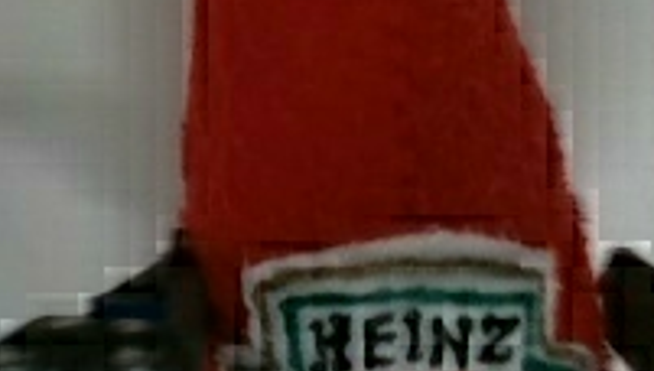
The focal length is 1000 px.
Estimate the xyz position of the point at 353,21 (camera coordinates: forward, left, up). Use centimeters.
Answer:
(14.8, -0.4, 2.4)

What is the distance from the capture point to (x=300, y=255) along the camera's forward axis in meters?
0.150

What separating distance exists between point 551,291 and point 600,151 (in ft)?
0.170

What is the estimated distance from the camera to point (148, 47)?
0.194m

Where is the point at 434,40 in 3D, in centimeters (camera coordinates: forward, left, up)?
(15.0, -1.6, 2.1)

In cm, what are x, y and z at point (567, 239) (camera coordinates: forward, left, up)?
(15.7, -3.6, -0.8)

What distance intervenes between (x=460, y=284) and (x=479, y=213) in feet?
0.036

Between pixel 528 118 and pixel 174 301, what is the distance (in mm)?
60

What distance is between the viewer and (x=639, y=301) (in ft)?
0.549

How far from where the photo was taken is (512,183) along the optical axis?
15.3cm

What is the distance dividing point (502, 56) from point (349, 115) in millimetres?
25

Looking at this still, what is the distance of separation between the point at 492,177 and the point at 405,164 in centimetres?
1.3

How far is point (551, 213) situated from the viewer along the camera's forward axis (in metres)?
0.156

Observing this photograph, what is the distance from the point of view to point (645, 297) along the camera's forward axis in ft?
0.548

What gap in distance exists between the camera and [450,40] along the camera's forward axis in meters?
0.151

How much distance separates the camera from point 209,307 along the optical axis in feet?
0.495

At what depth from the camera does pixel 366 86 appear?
0.490ft

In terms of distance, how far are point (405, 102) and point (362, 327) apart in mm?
34
